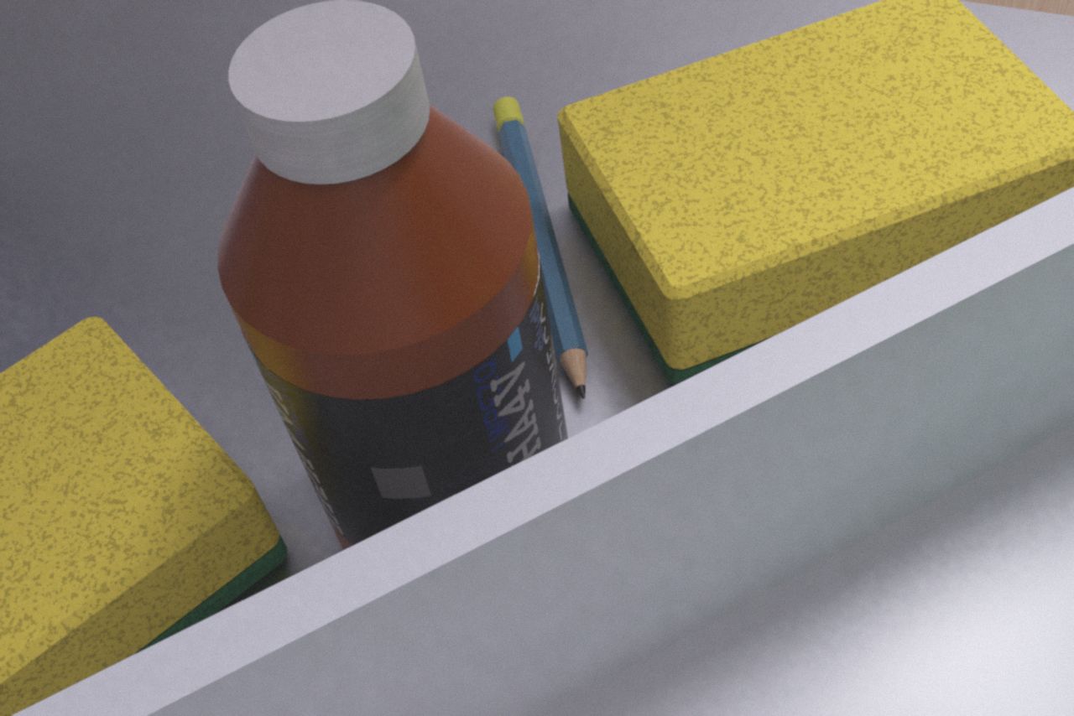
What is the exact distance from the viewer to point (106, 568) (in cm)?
26.0

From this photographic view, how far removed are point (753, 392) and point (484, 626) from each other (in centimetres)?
6.2

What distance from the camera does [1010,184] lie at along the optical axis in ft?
0.969

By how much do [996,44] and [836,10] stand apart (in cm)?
8.1

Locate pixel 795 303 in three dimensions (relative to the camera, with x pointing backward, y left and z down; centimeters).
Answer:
(-29.9, -6.2, -1.3)

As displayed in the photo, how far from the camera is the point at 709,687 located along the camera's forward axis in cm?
25.8

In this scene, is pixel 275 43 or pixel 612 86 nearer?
pixel 275 43

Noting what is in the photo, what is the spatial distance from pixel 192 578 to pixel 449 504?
0.091 m

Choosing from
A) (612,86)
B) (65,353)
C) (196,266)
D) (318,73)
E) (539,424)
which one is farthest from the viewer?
(612,86)

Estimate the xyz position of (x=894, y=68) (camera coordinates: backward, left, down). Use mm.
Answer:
(-320, -91, -74)

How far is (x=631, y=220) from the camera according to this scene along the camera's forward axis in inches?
11.71

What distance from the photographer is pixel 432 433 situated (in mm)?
231

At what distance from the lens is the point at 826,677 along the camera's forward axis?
25.6cm

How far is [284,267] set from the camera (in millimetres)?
209

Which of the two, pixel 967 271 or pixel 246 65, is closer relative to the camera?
pixel 246 65

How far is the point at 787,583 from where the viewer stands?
0.270 metres

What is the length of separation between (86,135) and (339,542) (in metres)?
0.181

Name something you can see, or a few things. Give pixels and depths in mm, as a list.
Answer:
- pencil [547, 246]: 334 mm
- sponge [806, 171]: 301 mm
